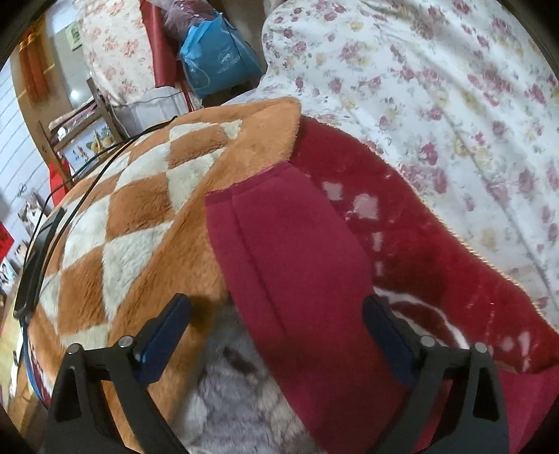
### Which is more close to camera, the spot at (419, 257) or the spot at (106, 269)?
In the comparison between the spot at (419, 257) and the spot at (106, 269), the closer to the camera is the spot at (106, 269).

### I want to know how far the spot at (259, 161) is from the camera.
In camera coordinates, the spot at (259, 161) has a depth of 16.8 cm.

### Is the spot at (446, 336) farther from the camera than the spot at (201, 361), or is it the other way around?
In this photo, of the spot at (446, 336) and the spot at (201, 361), the more distant one is the spot at (446, 336).

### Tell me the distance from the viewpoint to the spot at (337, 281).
In this image, the depth of the spot at (337, 281) is roughly 13.5 cm.

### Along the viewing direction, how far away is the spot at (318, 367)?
The camera is separated from the spot at (318, 367) by 11.6 cm.

